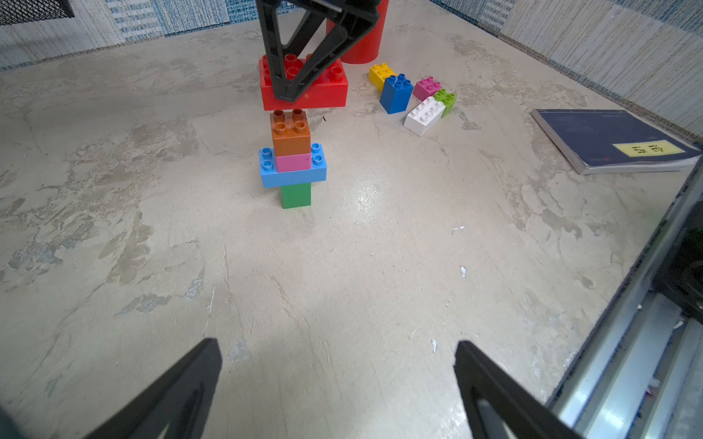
> Could you say whether the blue block located at (396, 93) or the orange brick located at (289, 122) is closer to the end effector tips?
Options: the blue block | the orange brick
the orange brick
> Compute the distance along the gripper's forward axis from the finger tips to the pink brick located at (296, 162).
Options: 7.5 cm | 14.9 cm
14.9 cm
> Compute the x-y correction (gripper frame, no approach) needed to point the gripper at the pink brick located at (296, 162).
Options: right: 3.9 cm and down: 2.7 cm | left: 3.9 cm and down: 2.7 cm | left: 3.9 cm and up: 2.7 cm | right: 3.9 cm and up: 2.7 cm
left: 3.9 cm and up: 2.7 cm
